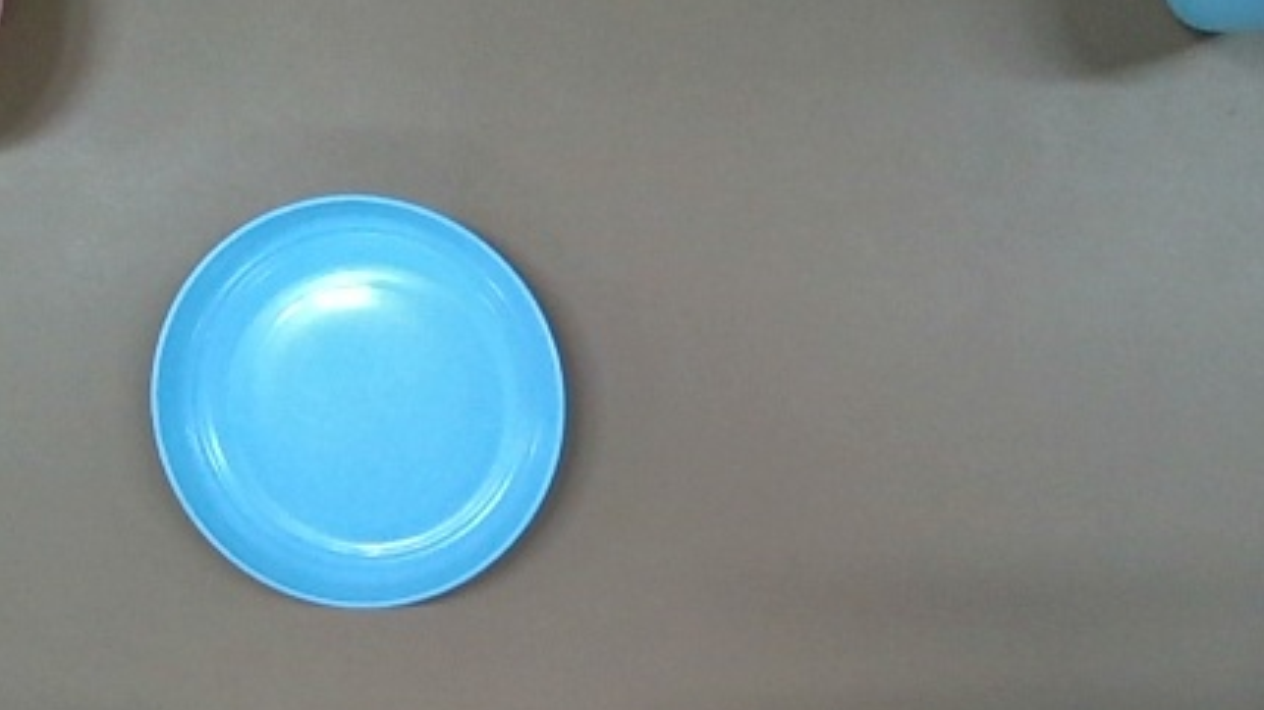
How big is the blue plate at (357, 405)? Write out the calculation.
Actual span: about 20.2 cm
Edges: (151, 402), (567, 402)
Apparent span = 567 - 151 = 416 px
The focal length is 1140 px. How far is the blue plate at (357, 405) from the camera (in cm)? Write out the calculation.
Distance from the camera = focal length * actual span / apparent span = 1140 * 20.2 / 416 = 55.4 cm
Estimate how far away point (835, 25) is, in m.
0.54
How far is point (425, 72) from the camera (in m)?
0.55
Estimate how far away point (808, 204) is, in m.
0.56
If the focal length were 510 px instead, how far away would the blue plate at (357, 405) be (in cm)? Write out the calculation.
Distance from the camera = focal length * actual span / apparent span = 510 * 20.2 / 416 = 24.8 cm
